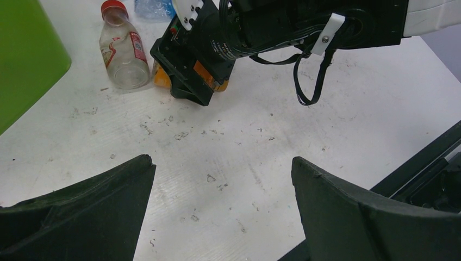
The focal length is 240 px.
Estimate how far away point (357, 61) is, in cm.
50.1
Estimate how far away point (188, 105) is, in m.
0.382
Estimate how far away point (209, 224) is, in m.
0.328
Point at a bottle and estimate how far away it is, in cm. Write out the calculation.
Location: (120, 43)
Endpoints: (100, 50), (140, 38)
Span in the image = √((140 - 100)² + (50 - 38)²) = 42 px
Physical span ≈ 6.0 cm
Distance from the camera = focal length × physical span / span in the image = 240 × 6.0 / 42 = 34.3 cm
